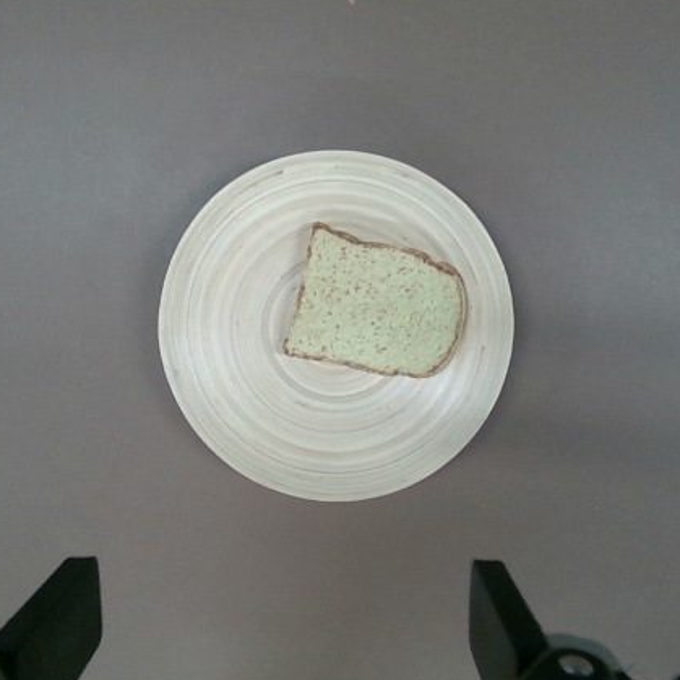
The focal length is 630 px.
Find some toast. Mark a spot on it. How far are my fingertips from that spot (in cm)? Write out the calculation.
Where the fingertips would meet: at (285, 597), depth ≈ 16.4 cm
Toast: at (377, 302), depth ≈ 53.9 cm
Forward = object depth - fingertip depth = 53.9 - 16.4 = 37.5 cm
Right of the fingertips ≈ 5.5 cm
Down from the fingertips ≈ -11.1 cm
Straight-line distance = √(forward² + right² + down²) = √(37.5² + 5.5² + (-11.1)²) = 39.5 cm
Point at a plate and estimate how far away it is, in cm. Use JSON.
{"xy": [239, 370], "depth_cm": 56.7}
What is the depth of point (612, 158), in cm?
54.6
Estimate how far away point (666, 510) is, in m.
0.60
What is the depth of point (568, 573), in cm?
61.0
